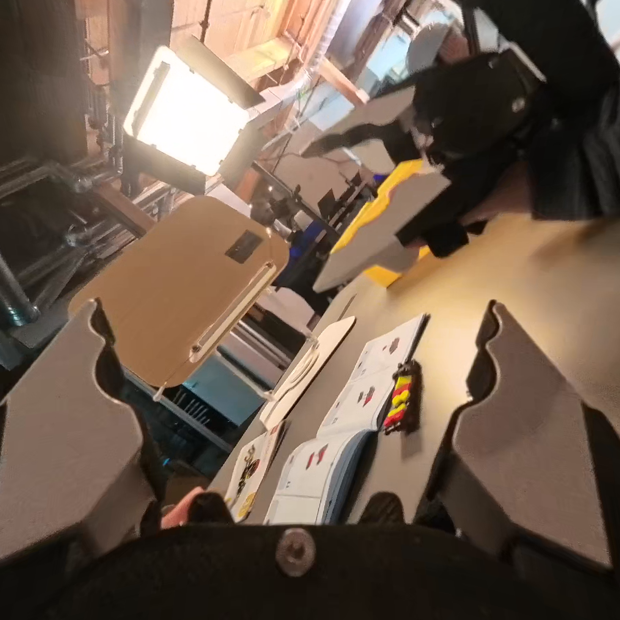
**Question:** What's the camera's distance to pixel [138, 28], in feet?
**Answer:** 7.5 ft

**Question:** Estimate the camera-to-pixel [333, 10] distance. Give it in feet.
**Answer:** 16.7 ft

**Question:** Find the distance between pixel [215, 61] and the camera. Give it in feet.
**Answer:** 2.6 ft

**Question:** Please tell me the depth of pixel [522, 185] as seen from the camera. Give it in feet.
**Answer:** 0.7 ft

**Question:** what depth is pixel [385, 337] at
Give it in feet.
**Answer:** 1.3 ft

